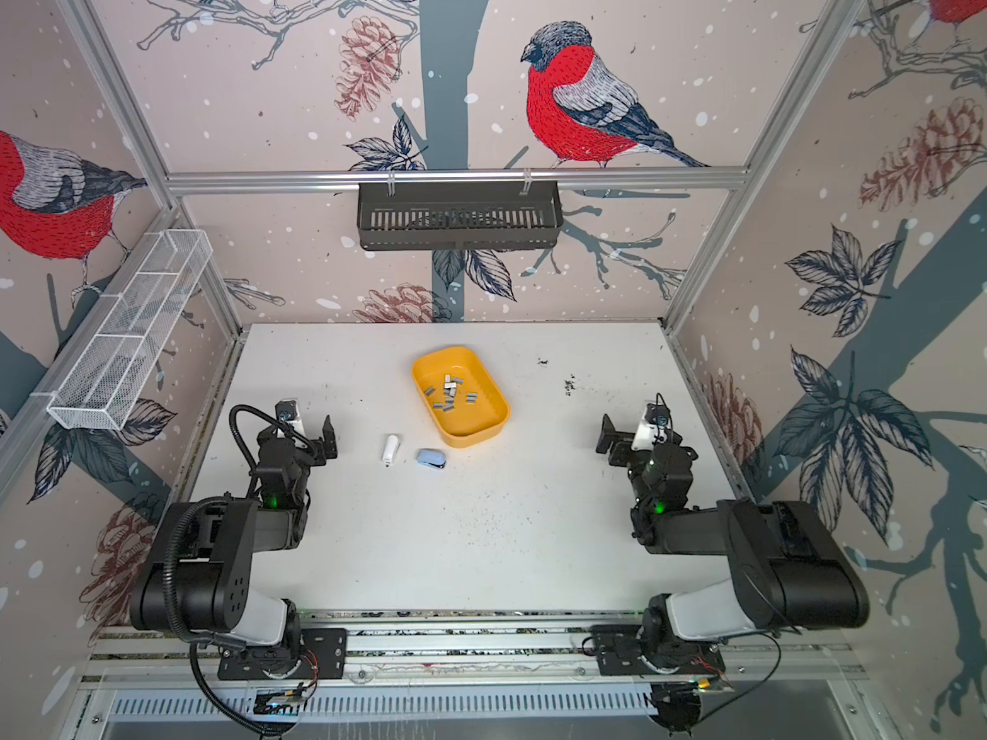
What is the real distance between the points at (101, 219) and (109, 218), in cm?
2.2
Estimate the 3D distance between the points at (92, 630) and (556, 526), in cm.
83.0
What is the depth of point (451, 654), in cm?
76.0
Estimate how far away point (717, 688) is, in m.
0.70
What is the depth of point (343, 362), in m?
1.16
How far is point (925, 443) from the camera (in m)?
0.60
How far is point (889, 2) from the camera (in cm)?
66.3
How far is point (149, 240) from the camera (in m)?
0.89
